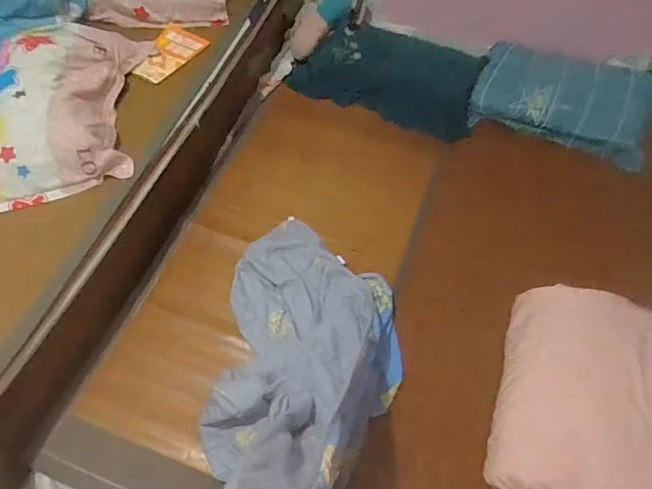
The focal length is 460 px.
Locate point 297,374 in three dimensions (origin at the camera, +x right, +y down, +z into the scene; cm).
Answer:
(-7.2, 32.4, 114.1)

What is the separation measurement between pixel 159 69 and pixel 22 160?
531 millimetres

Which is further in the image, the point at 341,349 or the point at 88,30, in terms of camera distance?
the point at 88,30

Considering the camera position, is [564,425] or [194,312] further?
[194,312]

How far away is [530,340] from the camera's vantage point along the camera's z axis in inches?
47.76

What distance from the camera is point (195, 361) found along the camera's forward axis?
1.284 meters

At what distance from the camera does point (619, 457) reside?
105.1cm

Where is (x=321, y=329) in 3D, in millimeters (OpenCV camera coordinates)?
(-13, 232, 1252)

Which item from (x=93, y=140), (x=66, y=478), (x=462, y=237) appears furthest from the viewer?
(x=462, y=237)

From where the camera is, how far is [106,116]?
133.0 centimetres

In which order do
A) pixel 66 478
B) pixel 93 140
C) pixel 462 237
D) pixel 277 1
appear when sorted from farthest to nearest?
pixel 277 1 → pixel 462 237 → pixel 93 140 → pixel 66 478

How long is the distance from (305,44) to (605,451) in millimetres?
1683

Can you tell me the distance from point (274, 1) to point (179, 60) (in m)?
0.476

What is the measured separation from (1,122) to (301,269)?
2.906 ft

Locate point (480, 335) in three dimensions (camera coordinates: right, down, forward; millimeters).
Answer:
(457, 271, 1397)

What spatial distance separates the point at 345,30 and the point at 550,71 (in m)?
0.774

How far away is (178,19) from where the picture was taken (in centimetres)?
155.6

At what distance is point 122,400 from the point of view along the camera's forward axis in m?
1.104

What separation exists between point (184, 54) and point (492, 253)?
3.869 ft

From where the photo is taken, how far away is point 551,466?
3.640 feet

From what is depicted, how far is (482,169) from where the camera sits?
153.8cm

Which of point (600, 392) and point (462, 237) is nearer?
point (600, 392)

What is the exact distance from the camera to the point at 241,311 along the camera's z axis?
133.1 cm
